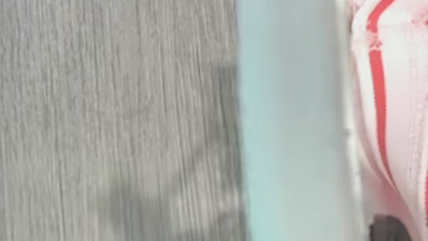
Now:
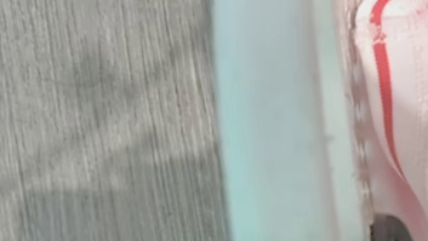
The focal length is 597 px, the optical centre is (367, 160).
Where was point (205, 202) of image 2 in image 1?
[224, 224]
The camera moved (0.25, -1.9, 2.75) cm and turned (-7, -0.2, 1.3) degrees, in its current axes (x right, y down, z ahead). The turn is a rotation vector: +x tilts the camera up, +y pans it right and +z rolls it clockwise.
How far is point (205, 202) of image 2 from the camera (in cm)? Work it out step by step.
In image 1: (224, 224)
Lens distortion: small
Without the rotation = (224, 224) rotated by (7, 0.2, -1.3) degrees = (228, 154)
Disparity in y = 154 − 202 = -48 px
Pixels from centre = 154 − 160 = -6 px
Depth = (focal length × move down − pixels from centre × move ahead) / disparity = (597 × (-1.9) − (-6) × 2.75) / (-48) = (-1134.3 − (-16.5)) / (-48) = -1117.8 / (-48) = 23.3 cm
